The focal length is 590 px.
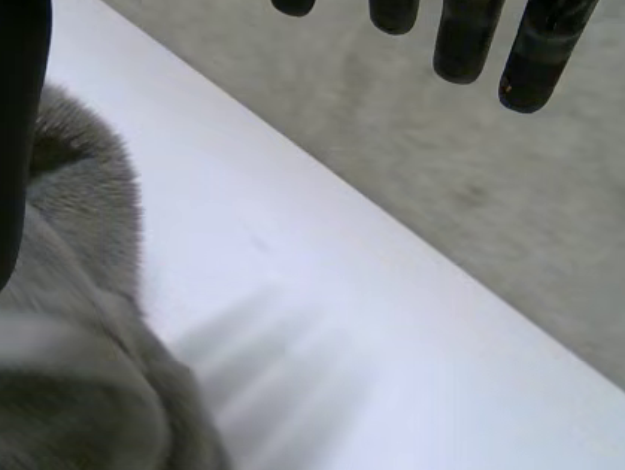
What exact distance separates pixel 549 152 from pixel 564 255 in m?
0.11

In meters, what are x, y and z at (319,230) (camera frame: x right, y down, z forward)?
(0.006, -0.004, 0.539)

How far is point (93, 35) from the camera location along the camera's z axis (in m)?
0.65

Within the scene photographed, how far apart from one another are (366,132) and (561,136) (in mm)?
201

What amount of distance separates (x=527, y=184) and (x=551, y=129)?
59mm

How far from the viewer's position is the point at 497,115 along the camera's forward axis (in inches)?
23.96

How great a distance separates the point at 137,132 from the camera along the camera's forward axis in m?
0.51

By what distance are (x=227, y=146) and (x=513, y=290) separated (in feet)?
1.11

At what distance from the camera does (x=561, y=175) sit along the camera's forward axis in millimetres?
596

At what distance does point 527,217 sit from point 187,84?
1.315 feet

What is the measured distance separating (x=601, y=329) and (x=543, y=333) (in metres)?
0.06

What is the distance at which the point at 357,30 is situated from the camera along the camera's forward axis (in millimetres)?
647

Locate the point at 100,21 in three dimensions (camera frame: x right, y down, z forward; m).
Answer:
(-0.258, -0.260, 0.700)

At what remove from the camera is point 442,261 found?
24.87 inches

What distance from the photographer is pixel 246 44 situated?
703mm

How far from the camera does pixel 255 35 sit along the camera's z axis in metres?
0.70

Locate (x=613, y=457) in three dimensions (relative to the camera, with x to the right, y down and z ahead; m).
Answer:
(0.245, 0.181, 0.489)

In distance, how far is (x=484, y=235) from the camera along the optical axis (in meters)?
0.64
